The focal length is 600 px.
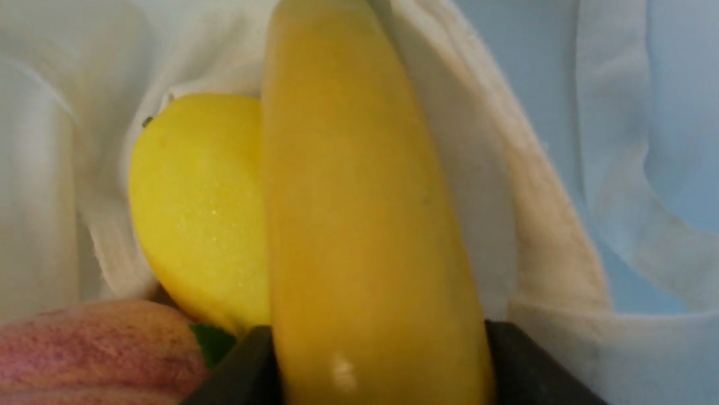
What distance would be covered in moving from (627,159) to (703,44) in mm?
59

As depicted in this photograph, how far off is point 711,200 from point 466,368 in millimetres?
183

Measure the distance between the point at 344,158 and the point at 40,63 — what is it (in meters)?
0.119

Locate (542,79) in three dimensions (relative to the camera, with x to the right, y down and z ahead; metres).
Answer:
(0.066, -0.044, 0.216)

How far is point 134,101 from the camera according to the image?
0.188 m

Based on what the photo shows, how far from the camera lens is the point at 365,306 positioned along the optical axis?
9.1 cm

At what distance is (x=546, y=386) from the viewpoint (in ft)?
0.287

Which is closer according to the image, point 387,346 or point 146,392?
point 387,346

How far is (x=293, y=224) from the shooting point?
0.333ft

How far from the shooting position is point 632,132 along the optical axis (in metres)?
0.205

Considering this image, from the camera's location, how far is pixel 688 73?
222 millimetres

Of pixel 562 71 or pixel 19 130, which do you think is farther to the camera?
pixel 562 71

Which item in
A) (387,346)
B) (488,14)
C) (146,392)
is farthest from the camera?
(488,14)

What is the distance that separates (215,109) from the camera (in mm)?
156

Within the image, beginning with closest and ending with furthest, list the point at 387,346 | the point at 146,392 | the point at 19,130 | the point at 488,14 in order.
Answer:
the point at 387,346, the point at 146,392, the point at 19,130, the point at 488,14

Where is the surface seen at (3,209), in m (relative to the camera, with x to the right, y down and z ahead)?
(-0.101, 0.002, 0.171)

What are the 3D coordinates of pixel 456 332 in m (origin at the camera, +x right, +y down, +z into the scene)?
(0.015, 0.020, 0.093)

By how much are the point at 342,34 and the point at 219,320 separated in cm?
7.6

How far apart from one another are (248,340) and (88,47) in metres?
0.115

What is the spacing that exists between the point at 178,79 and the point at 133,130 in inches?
0.86

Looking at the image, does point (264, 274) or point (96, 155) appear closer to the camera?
point (264, 274)

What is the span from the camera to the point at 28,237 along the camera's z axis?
17.6 centimetres

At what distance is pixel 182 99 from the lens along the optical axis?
16.1 cm
